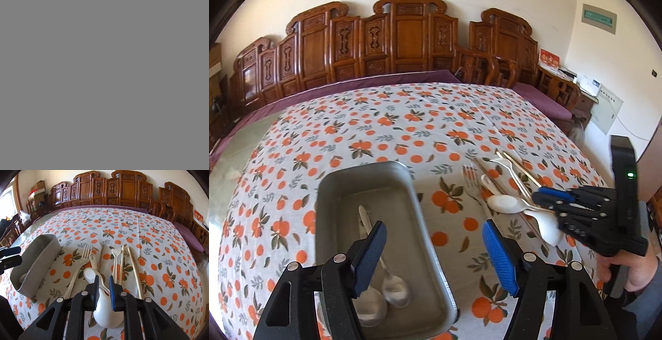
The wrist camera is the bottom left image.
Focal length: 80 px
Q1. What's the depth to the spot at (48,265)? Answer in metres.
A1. 0.191 metres

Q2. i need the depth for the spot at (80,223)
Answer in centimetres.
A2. 36.5 centimetres

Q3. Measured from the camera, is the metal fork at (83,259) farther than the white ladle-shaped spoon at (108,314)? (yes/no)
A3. yes

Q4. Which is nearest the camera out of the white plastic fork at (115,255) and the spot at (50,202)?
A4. the white plastic fork at (115,255)

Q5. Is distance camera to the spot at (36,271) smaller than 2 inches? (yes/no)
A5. no

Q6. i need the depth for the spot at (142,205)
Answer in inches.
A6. 34.4 inches

